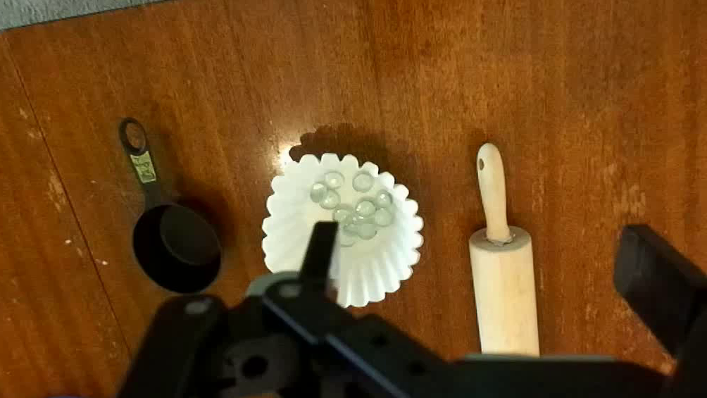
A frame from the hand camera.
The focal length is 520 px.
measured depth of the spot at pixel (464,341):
0.56 m.
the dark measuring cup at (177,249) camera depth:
0.53 m.
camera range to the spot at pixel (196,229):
0.52 m.
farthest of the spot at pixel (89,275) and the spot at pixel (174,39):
The spot at pixel (89,275).
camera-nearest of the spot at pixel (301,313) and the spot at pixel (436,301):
The spot at pixel (301,313).
